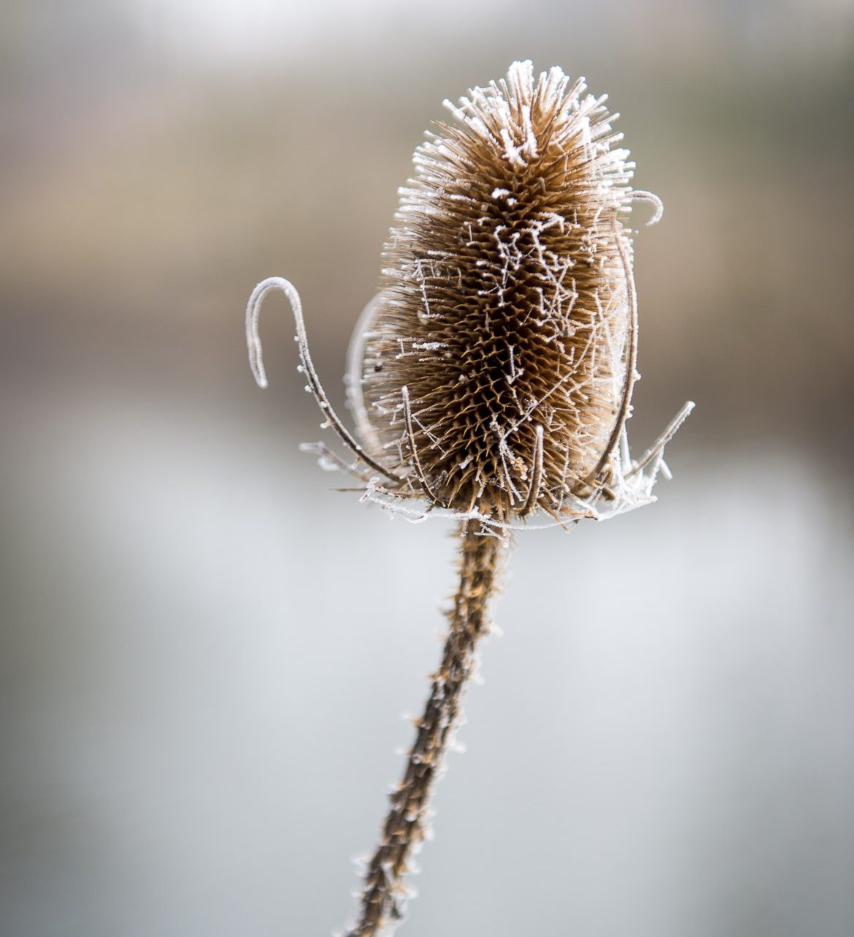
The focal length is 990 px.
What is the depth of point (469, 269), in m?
0.147
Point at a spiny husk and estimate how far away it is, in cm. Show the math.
Location: (503, 302)
Edge pixels: (473, 507), (529, 62)
Size in pixels = sqrt((529 - 473)**2 + (507 - 62)**2) = 449 px
Actual size ~ 6.8 cm
Distance = focal length * actual size / size in pixels = 990 * 6.8 / 449 = 15.0 cm
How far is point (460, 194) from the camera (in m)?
0.148
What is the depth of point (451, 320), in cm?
15.0
